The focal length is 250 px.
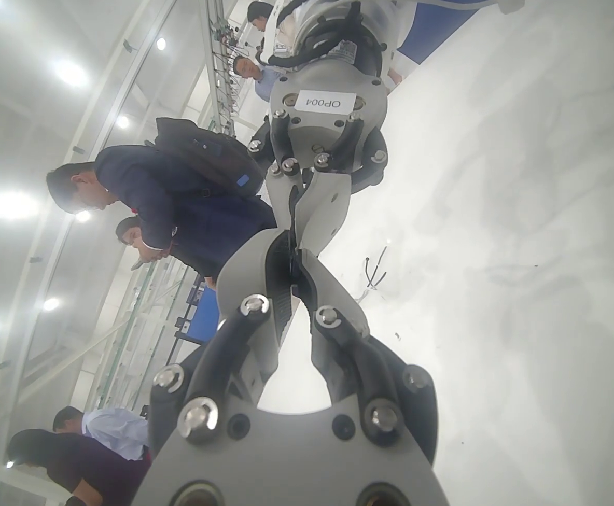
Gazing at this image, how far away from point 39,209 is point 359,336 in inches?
211.54

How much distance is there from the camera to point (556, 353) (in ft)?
0.484

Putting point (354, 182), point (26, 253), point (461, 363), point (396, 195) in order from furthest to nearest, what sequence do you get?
point (26, 253) → point (396, 195) → point (461, 363) → point (354, 182)

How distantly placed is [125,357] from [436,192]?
6277mm

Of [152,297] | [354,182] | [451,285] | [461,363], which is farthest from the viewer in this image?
[152,297]

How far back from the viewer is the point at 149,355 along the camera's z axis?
478.7cm

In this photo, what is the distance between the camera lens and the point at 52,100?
3.025 metres

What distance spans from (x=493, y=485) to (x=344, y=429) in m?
0.174

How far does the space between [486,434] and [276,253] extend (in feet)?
0.629

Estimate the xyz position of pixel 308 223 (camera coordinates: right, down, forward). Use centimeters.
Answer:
(0.1, -1.7, 14.0)

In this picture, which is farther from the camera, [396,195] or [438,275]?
[396,195]

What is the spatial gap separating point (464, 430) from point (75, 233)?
17.808 ft

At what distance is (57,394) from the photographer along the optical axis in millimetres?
3855

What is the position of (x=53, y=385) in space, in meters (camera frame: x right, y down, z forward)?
(-4.437, 2.337, 3.791)

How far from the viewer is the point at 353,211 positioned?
55.4cm

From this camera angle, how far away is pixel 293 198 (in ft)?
0.501

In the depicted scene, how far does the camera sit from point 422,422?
6.4 centimetres

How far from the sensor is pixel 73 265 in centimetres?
400.4

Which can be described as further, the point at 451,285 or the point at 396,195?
the point at 396,195

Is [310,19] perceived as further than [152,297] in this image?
No

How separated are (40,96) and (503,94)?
16.557ft

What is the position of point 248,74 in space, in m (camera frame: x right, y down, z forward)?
(-0.632, -1.944, 2.617)

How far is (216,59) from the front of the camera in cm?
469.7
